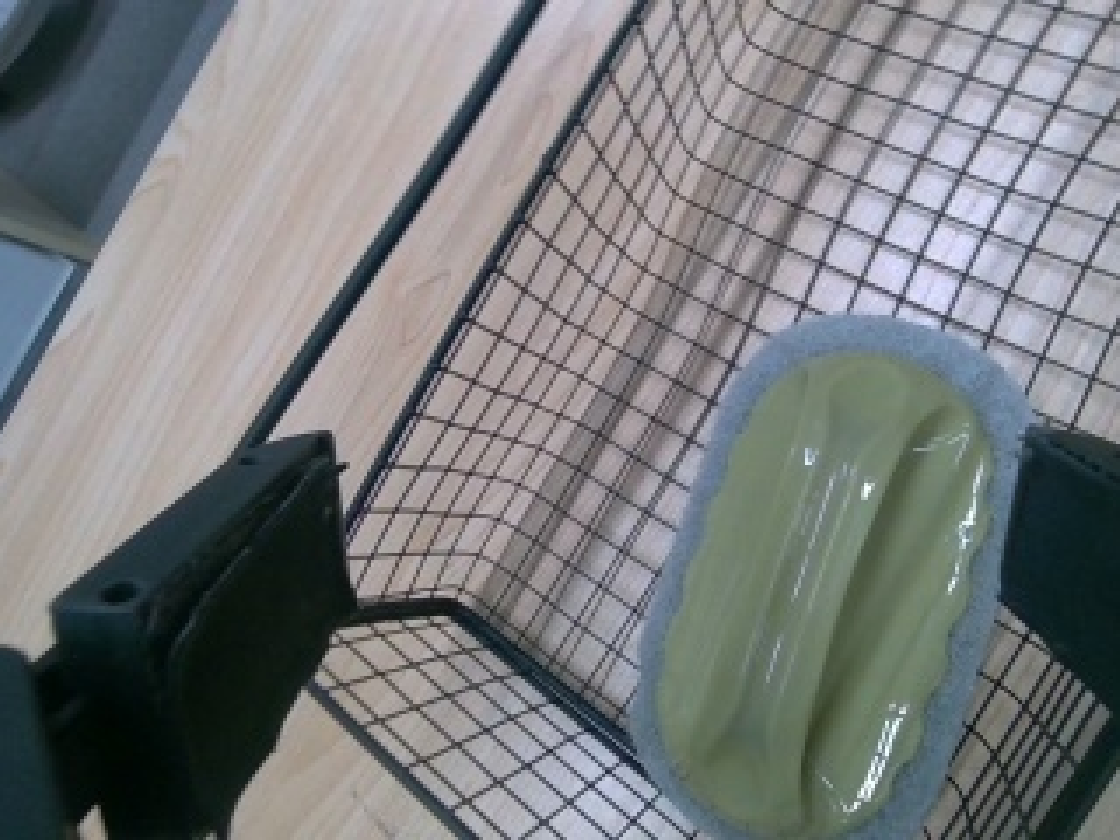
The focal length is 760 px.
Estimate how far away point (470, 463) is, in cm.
25.6
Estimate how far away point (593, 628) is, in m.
0.230
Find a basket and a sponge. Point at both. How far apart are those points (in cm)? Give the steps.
Basket: pixel (1023, 176), depth ≈ 20.5 cm
Sponge: pixel (824, 600), depth ≈ 16.2 cm
Difference across the image ≈ 12.4 cm
Depth difference = 20.5 - 16.2 = 4.3 cm
Distance = √(difference across the image² + depth difference²) = √(12.4² + 4.3²) = 13.1 cm
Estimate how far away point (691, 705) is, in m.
0.173
